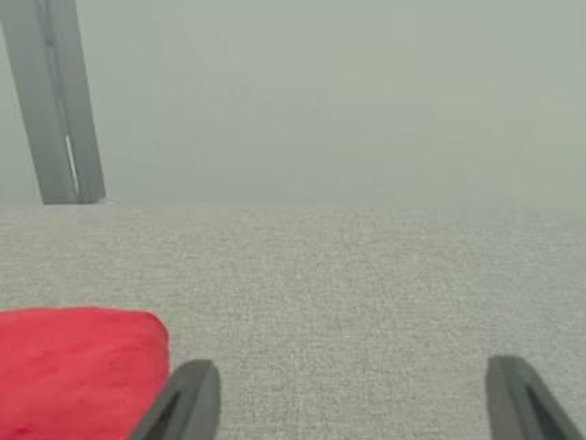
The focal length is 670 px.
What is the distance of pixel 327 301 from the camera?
0.355 meters

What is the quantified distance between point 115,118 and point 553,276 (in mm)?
540

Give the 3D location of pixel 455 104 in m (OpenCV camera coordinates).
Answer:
(0.183, -0.127, 0.774)

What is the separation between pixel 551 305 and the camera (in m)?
0.364

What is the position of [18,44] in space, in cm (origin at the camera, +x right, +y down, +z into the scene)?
(-28.2, -17.8, 74.2)

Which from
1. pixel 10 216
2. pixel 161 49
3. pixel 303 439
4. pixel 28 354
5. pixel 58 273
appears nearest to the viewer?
pixel 28 354

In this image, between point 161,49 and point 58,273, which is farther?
point 161,49

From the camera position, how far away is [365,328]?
33.3cm

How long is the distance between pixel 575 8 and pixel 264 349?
1.945ft

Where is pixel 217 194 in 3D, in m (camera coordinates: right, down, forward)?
(-0.087, -0.027, 0.815)

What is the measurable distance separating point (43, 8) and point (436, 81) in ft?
1.363

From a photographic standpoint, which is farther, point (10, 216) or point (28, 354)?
point (10, 216)

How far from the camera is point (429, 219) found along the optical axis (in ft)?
1.578

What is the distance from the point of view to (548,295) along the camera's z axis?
37.3cm

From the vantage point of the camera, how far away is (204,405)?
0.322 ft

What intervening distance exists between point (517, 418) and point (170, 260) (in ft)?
1.070

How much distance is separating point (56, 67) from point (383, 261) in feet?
1.640

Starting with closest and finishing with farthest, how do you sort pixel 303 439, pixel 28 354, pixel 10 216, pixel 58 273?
pixel 28 354 → pixel 303 439 → pixel 58 273 → pixel 10 216

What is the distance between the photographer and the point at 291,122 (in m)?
0.781

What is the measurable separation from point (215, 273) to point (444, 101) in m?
0.473

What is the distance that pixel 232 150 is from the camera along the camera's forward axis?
0.794 meters

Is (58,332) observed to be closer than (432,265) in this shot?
Yes

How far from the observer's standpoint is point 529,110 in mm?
778
